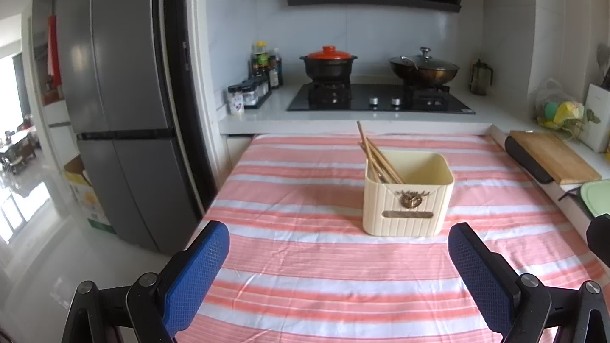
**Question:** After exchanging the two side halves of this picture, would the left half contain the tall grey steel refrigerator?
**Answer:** No.

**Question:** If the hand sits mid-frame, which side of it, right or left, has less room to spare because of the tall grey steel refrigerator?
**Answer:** Left.

